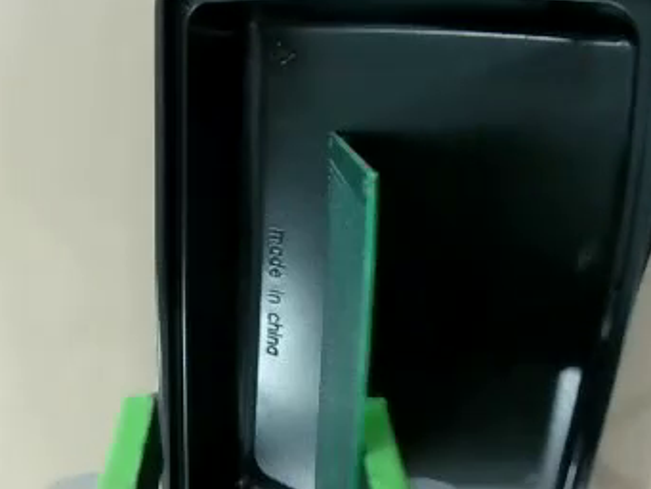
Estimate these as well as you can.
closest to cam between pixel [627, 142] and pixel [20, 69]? Pixel [627, 142]
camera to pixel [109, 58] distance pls 0.247 m
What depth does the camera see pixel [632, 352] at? 0.160 m
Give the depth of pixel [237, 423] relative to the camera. 0.238 m
